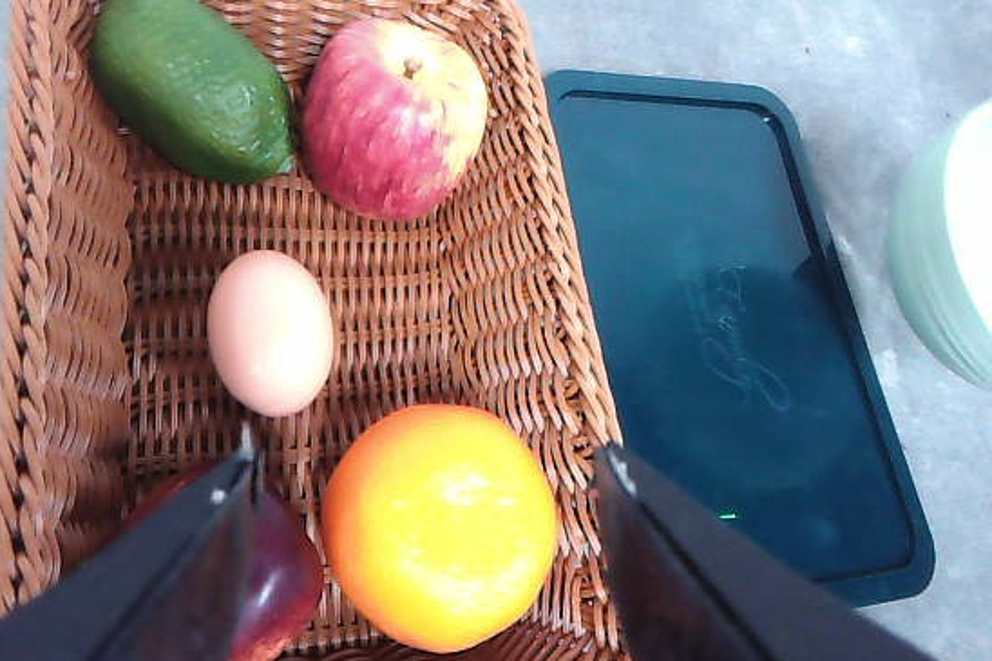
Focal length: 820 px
Query: How far away from the viewer does the basket sit? (in inches) Answer in JSON.
Result: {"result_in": 13.8}
Query: Is the breadth of the egg smaller than 0.7 inches? Answer in JSON.
Result: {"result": false}
Query: Find the depth of the egg. (in inches) Answer in JSON.
Result: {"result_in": 11.0}
Query: Give me the direct distance from the basket at (458,305) to the egg at (270,317). (in inches) Answer in JSON.
Result: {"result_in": 3.8}
Query: Does the red apple at (399,102) fit in 4.5 inches of space side to side? Answer in JSON.
Result: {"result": true}
Query: The egg — how long is it? (in inches) Answer in JSON.
Result: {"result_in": 2.3}
